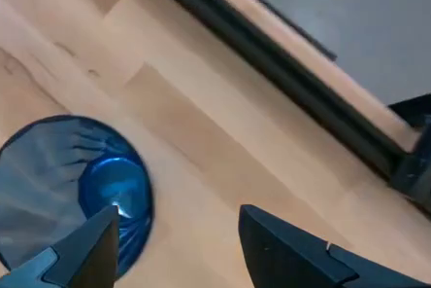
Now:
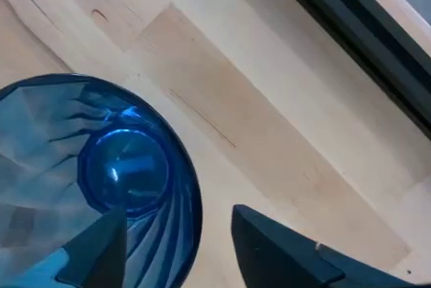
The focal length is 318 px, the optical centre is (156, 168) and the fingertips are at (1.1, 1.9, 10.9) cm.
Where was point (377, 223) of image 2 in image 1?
[321, 225]
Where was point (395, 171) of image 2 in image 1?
[330, 182]
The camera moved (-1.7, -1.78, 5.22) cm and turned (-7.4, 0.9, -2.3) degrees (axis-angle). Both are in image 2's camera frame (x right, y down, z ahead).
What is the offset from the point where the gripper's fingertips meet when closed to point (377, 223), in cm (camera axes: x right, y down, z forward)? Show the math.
In image 1: (321, 225)
Lens distortion: small
Corrected for the turn = (321, 225) rotated by (7.4, -0.9, 2.3) degrees = (311, 189)
Shift in x = 311 − 377 = -66 px
Pixels from centre = 311 − 156 = 155 px
Depth = (focal length × move right − pixels from centre × move ahead) / shift = (318 × (-1.7) − 155 × 5.22) / (-66) = (-540.6 − 809.1) / (-66) = -1349.7 / (-66) = 20.4 cm
Right of the camera ≈ 14.3 cm
Down from the camera ≈ 3.6 cm
Offset = (right, down, depth) − fingertips = (14.3, 3.6, 20.4) − (1.1, 1.9, 10.9) = (13.2, 1.7, 9.5) cm
Would the fingertips close on that exact spot? no
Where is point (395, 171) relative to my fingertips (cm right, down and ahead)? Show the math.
In image 1: (330, 182)
Lens distortion: small
Corrected for the turn = (330, 182) rotated by (7.4, -0.9, 2.3) degrees = (324, 148)
Shift in x = 324 − 395 = -71 px
Pixels from centre = 324 − 156 = 168 px
Depth = (focal length × move right − pixels from centre × move ahead) / shift = (318 × (-1.7) − 168 × 5.22) / (-71) = (-540.6 − 876.96) / (-71) = -1417.56 / (-71) = 20.0 cm
Right of the camera ≈ 15.3 cm
Down from the camera ≈ 0.2 cm
Offset = (right, down, depth) − fingertips = (15.3, 0.2, 20.0) − (1.1, 1.9, 10.9) = (14.2, -1.7, 9.1) cm
Would the fingertips close on that exact spot? no
